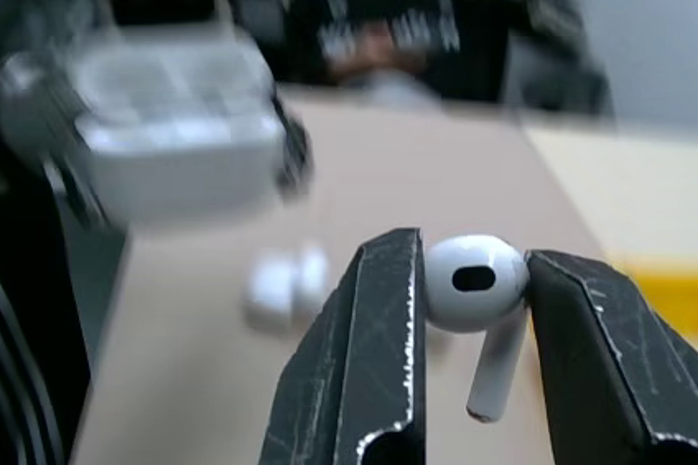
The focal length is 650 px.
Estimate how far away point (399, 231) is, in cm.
9.0
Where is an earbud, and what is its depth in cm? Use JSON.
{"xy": [476, 271], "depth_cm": 9.7}
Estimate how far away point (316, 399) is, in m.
0.061
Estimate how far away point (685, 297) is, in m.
0.442
